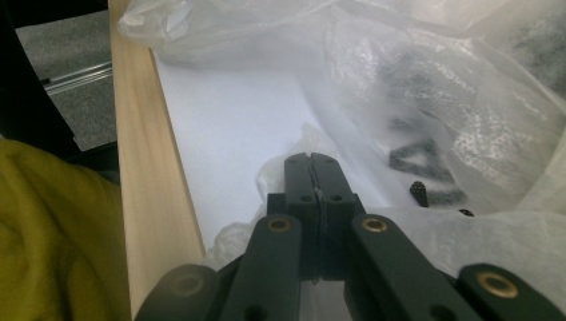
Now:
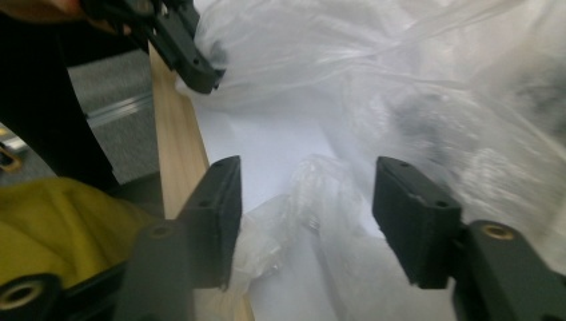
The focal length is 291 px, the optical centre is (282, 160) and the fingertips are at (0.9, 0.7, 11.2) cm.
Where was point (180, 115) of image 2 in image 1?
[143, 75]
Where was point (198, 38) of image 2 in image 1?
out of view
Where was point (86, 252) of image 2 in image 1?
[34, 220]
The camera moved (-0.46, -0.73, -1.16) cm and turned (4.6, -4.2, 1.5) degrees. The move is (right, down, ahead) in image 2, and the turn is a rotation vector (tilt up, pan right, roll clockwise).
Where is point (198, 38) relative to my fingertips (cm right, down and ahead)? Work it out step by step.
In image 1: out of view, so can't triangulate
Estimated depth ~ 15.8 cm
Right of the camera = (x - centre x) * depth / focal length = (198 - 282) * 15.8 / 291 = -4.6 cm
Down from the camera = (y - centre y) * depth / focal length = (38 - 160) * 15.8 / 291 = -6.6 cm
From the fingertips = (right, down, depth) - fingertips = (-4.6, -6.6, 15.8) - (0.9, 0.7, 11.2) = (-5.5, -7.3, 4.6) cm
Between the fingers? no
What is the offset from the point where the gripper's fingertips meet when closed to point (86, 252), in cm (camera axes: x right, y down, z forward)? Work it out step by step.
In image 1: (34, 220)
Lens distortion: small
Corrected for the turn = (34, 220) rotated by (-4.6, 4.2, -1.5) degrees = (66, 247)
Disparity in x = 66 - 86 = -20 px
Pixels from centre = 66 - 282 = -216 px
Depth = (focal length * move right - pixels from centre * move ahead) / disparity = (291 * (-0.46) - (-216) * (-1.16)) / (-20) = (-133.86 - 250.56) / (-20) = -384.42 / (-20) = 19.2 cm
Right of the camera ~ -13.1 cm
Down from the camera ~ 6.1 cm
From the fingertips = (right, down, depth) - fingertips = (-13.1, 6.1, 19.2) - (0.9, 0.7, 11.2) = (-14.0, 5.4, 8.0) cm
Between the fingers? no
